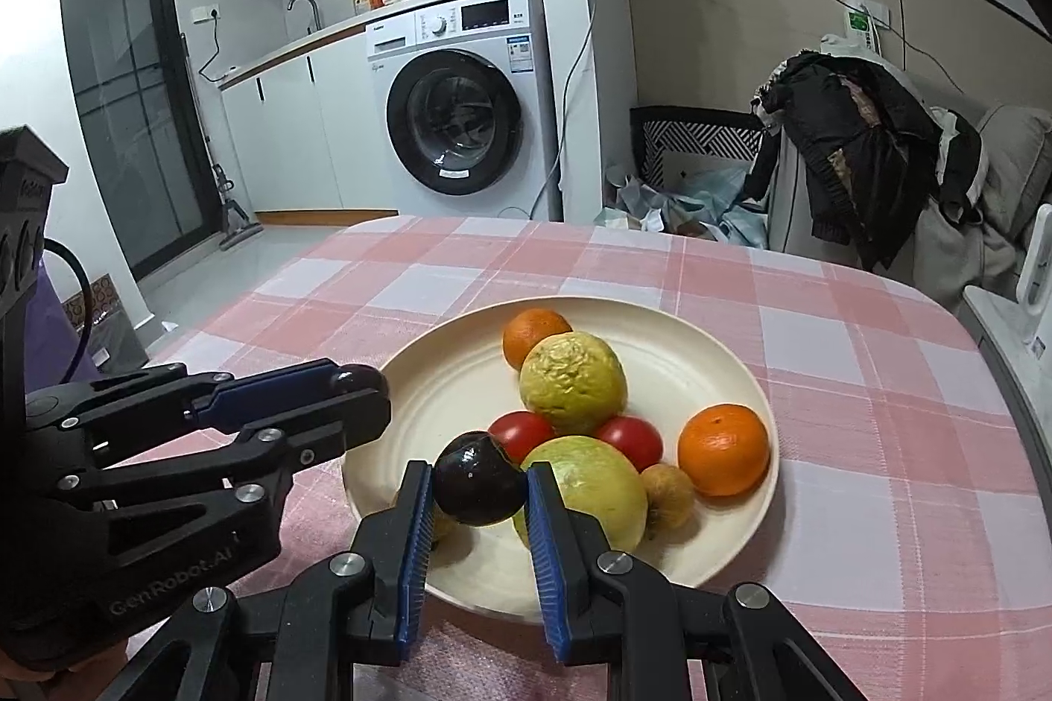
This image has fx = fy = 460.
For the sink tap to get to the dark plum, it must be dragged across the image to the right.
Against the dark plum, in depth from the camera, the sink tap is farther.
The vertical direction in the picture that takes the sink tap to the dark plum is down.
